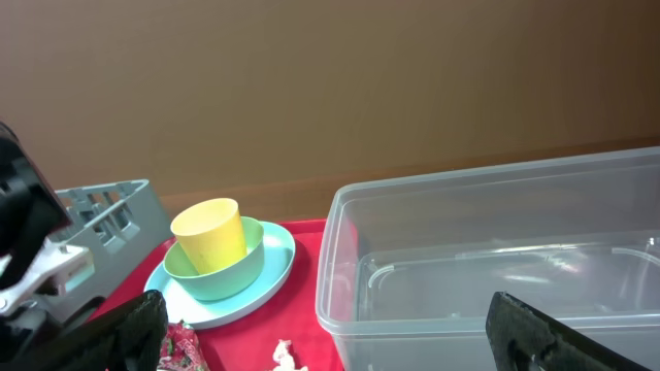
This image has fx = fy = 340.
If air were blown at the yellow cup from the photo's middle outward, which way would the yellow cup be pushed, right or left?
left
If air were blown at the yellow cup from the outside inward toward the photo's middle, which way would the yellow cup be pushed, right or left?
right
